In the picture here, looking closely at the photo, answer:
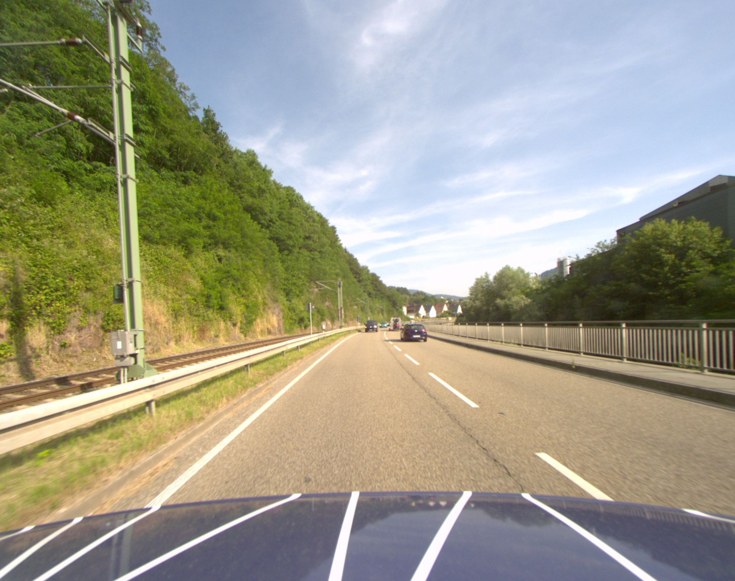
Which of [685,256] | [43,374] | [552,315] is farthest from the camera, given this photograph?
[552,315]

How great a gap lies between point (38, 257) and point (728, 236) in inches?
2279

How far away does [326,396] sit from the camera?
732cm

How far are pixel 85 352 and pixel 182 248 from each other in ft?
48.8

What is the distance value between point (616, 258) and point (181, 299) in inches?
1961

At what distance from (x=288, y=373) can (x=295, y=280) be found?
44475 mm

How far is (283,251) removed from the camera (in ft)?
202

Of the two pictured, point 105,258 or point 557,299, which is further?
point 557,299

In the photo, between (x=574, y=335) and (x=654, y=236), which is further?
(x=654, y=236)

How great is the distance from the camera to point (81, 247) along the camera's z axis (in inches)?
635

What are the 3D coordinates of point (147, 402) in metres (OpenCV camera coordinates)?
(-2.97, 1.50, 4.22)

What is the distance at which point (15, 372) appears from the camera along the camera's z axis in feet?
34.9

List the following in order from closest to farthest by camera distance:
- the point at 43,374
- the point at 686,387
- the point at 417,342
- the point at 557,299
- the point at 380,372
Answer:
the point at 686,387 < the point at 380,372 < the point at 43,374 < the point at 417,342 < the point at 557,299

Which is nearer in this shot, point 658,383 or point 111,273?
point 658,383

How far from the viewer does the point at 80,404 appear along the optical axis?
7136mm

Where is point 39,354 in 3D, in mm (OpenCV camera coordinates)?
(-12293, 2407, 11766)

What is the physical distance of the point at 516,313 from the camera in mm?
57489

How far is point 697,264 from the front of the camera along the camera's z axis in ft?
106

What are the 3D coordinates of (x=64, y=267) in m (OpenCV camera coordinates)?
(-12.84, -0.95, 13.73)

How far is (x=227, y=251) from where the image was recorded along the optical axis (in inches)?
1358

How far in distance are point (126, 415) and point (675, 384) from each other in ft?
33.3

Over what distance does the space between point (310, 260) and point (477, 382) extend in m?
63.6

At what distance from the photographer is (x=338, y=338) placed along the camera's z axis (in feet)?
91.6
